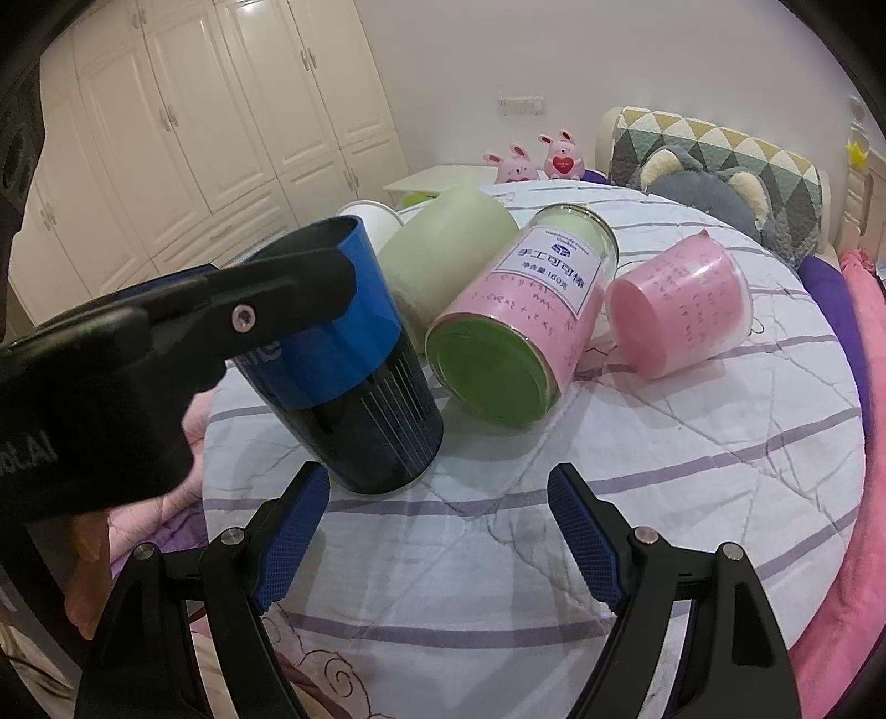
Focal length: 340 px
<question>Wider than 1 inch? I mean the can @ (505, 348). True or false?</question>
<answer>true</answer>
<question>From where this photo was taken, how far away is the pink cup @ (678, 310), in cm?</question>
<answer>around 12.6 centimeters</answer>
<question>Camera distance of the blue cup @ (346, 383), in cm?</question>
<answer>around 10.7 centimeters</answer>
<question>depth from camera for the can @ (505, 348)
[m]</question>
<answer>around 0.128 meters</answer>
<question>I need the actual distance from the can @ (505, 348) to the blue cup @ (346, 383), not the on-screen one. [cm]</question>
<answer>around 6.0 centimeters</answer>
